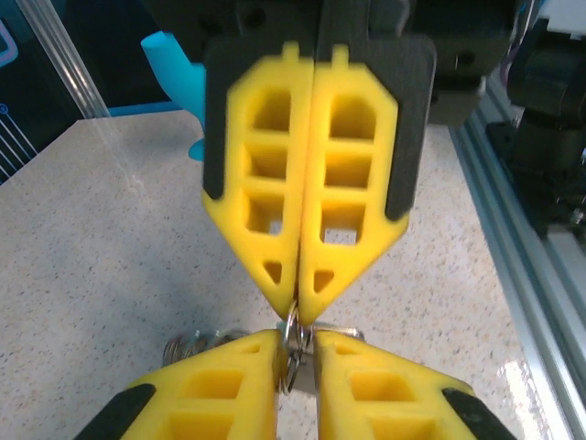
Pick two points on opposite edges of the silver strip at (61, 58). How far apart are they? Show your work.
True span ~ 5.4 cm
Opposite edges: (52, 64), (76, 49)
Apparent span = sqrt((76 - 52)**2 + (64 - 49)**2) = 28 px
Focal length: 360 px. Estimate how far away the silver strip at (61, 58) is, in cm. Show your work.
Depth = focal length * true span / apparent span = 360 * 5.4 / 28 = 69.4 cm
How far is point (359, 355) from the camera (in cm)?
7.6
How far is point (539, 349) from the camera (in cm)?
26.0
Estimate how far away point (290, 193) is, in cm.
8.4
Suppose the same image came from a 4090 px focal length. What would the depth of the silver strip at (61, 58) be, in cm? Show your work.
Depth = focal length * true span / apparent span = 4090 * 5.4 / 28 = 788.8 cm
